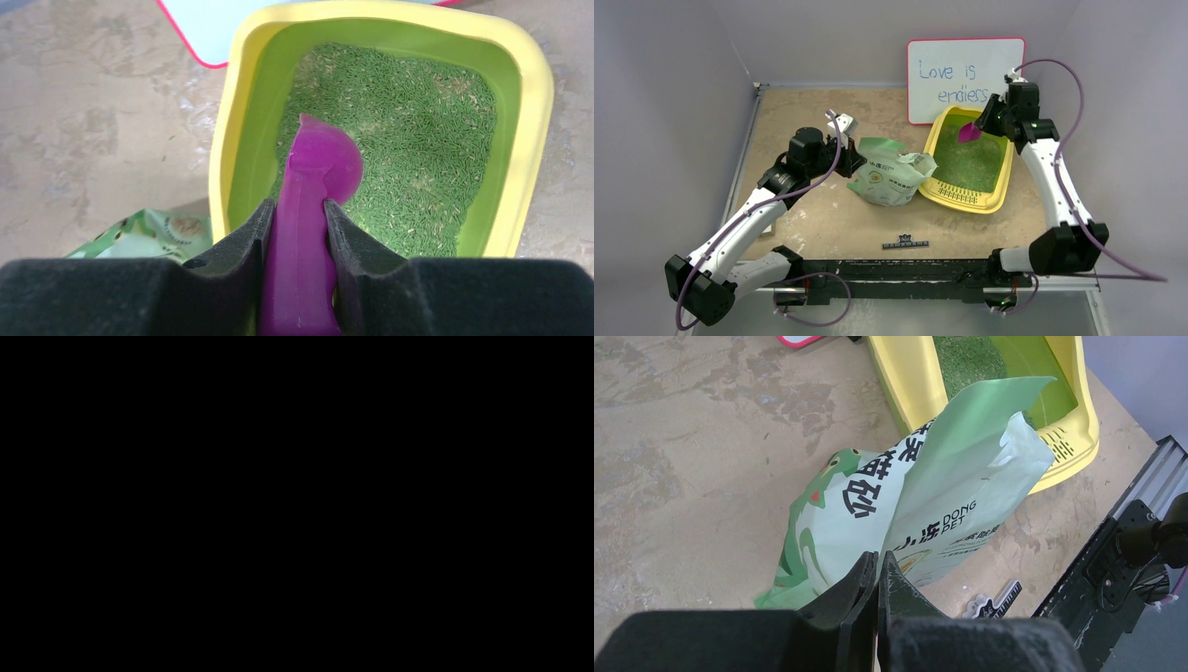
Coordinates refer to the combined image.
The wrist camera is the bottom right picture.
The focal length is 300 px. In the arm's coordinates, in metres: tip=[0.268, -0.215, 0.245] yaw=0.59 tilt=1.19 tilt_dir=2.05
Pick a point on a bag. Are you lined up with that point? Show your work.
Bag: pixel (958, 476)
Where the gripper would land, going straight down: (838, 590)
Offset right in the picture ≈ 0.038 m
Offset up in the picture ≈ 0.041 m
Picture right, in the arm's axes = (cos(yaw), sin(yaw)) = (cos(0.59), sin(0.59)) = (0.831, 0.556)
Picture up, in the arm's axes = (-sin(yaw), cos(yaw)) = (-0.556, 0.831)
Move = offset right × picture right + offset up × picture up = 0.038 × (0.831, 0.556) + 0.041 × (-0.556, 0.831) = (0.009, 0.055) m
Target = tip + move = (0.268, -0.215) + (0.009, 0.055) = (0.277, -0.160) m
Distance to move = √(0.009² + 0.055²) = 0.056 m
Lined up (within 0.02 m)? 0.056 ≥ 0.02, so no
